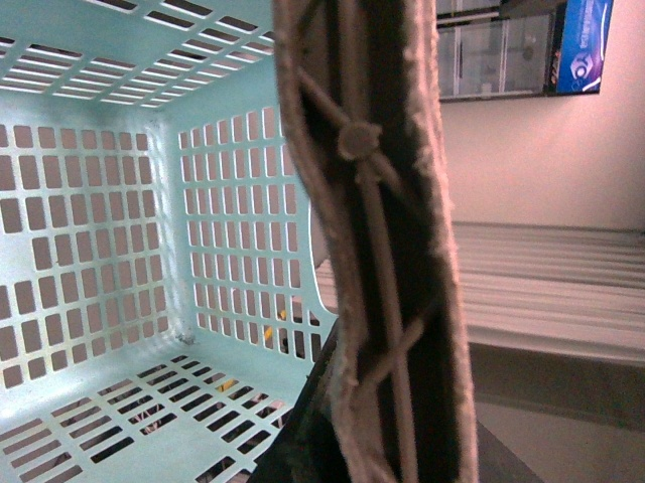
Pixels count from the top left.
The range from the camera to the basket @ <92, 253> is 30.0 cm.
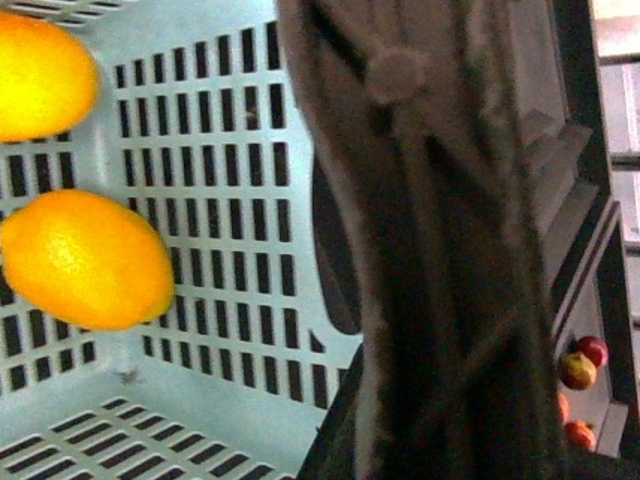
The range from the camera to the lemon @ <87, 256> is 28.0 cm.
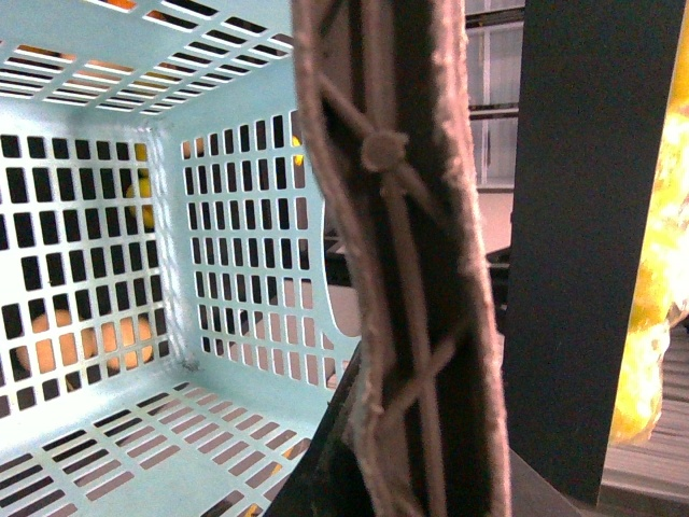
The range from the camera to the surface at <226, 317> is 32.5 cm.
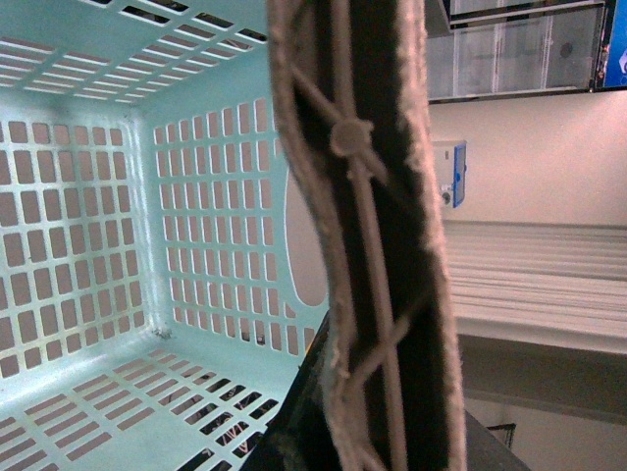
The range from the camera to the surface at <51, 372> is 28.8 cm.
